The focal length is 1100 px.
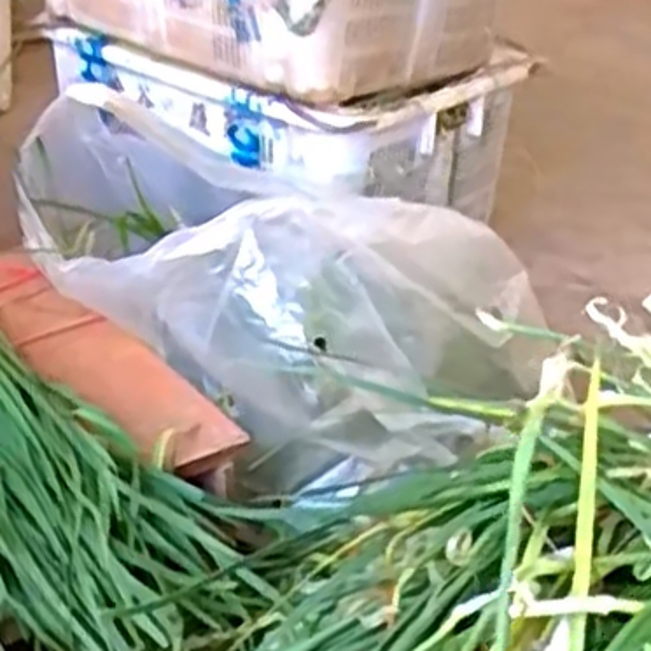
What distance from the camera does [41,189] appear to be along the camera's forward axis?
4.102 ft

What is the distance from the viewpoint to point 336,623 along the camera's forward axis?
72.4 cm

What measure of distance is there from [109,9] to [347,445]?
0.890 meters

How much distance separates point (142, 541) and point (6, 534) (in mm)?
98

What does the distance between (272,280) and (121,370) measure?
208mm

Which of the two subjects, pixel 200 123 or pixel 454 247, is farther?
pixel 200 123

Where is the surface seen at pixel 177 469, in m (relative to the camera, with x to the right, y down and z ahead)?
(-0.117, 0.114, 0.882)

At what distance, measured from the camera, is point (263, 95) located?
55.03 inches

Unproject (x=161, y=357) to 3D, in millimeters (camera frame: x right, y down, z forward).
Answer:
(-152, 30, 1028)

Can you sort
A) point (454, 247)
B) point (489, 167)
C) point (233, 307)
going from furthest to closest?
point (489, 167)
point (454, 247)
point (233, 307)

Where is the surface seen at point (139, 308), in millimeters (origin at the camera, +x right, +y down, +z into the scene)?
(-171, -15, 1008)

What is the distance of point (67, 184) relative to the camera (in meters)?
1.315

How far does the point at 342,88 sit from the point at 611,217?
39.93 inches

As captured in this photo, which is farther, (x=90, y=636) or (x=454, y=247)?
(x=454, y=247)

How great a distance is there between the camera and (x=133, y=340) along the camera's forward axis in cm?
103.2

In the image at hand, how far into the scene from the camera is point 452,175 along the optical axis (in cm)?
160.5

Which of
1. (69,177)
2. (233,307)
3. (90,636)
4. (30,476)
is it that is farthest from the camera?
(69,177)

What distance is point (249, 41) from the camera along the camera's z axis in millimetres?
1395

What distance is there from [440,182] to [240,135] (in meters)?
0.307

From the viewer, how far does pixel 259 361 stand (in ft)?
3.148

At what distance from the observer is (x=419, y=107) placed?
4.846 feet

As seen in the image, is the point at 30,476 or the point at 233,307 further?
the point at 233,307

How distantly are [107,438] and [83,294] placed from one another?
25.6 cm
